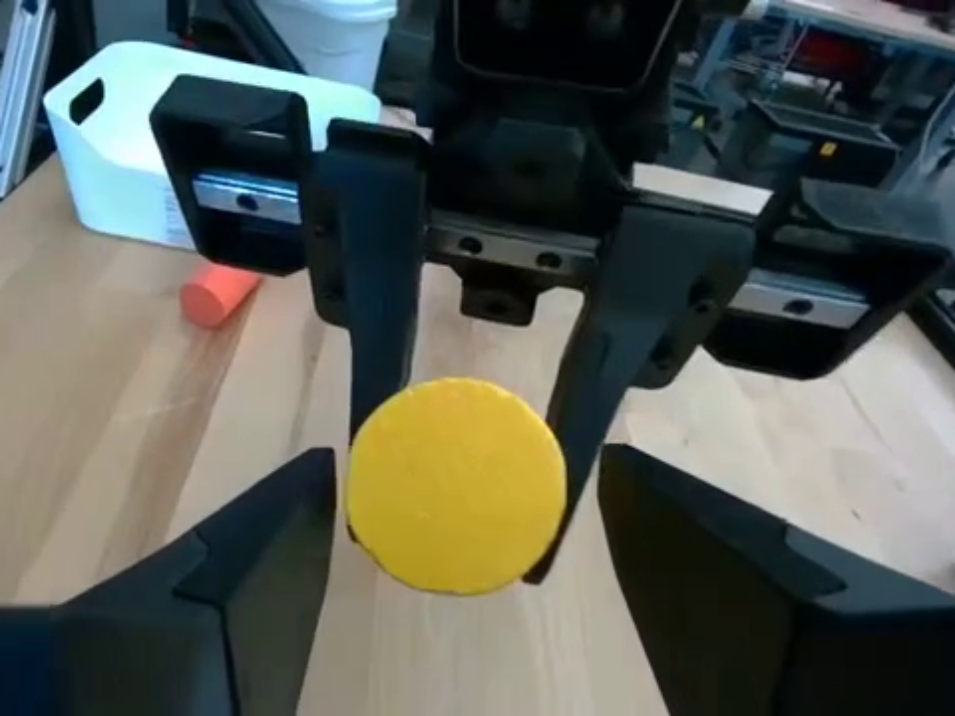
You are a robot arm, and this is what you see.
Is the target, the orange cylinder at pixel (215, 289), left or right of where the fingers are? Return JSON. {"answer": "left"}
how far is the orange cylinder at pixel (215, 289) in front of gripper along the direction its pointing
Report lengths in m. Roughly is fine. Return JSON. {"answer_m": 0.26}
